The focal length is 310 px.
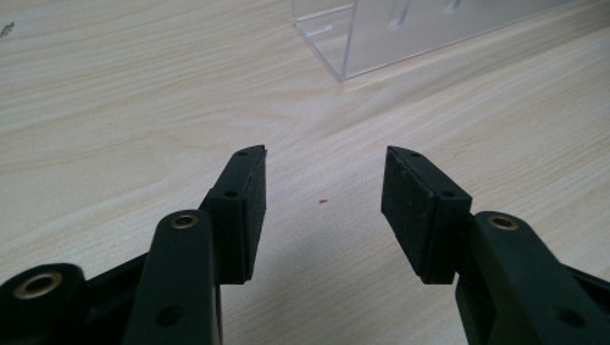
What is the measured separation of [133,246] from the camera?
0.13 meters

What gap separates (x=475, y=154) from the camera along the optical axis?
16.7 centimetres

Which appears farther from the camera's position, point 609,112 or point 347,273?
point 609,112

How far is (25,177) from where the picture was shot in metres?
0.15

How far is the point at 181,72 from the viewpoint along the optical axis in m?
0.19

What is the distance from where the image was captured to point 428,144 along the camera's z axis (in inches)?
6.68

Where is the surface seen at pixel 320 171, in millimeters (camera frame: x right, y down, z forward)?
(8, 0, 157)

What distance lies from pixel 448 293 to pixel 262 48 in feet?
0.58

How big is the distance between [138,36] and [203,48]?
4.6 cm

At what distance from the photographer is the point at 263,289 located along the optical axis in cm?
12.5

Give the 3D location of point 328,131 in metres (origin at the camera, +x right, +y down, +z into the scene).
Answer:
(0.014, -0.022, 0.171)

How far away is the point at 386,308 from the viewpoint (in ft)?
0.40

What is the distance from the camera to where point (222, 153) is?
0.16 metres

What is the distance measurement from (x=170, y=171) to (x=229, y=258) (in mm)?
89

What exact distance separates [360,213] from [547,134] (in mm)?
127

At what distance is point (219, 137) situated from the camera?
0.17 meters

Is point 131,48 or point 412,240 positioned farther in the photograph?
point 131,48

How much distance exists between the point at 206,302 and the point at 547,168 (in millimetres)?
187

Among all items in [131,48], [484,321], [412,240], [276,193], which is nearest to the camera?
[484,321]

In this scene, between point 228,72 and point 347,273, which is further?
point 228,72

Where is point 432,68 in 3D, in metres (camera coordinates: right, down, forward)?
(0.085, -0.068, 0.204)

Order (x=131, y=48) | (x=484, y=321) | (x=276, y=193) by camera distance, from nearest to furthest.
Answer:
(x=484, y=321)
(x=276, y=193)
(x=131, y=48)
